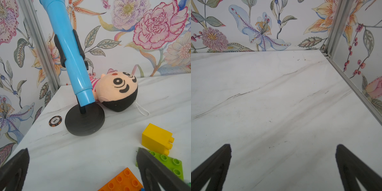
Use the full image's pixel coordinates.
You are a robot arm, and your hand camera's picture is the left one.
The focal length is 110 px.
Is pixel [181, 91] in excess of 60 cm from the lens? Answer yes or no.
No

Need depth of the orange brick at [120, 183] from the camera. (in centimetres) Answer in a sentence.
The camera is 17.9 cm from the orange brick at [120, 183].

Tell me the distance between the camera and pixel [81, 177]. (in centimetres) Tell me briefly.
Estimated at 20.3 cm.

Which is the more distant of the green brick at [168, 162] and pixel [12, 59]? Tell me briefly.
Farther: pixel [12, 59]

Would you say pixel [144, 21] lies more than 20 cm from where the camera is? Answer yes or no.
Yes

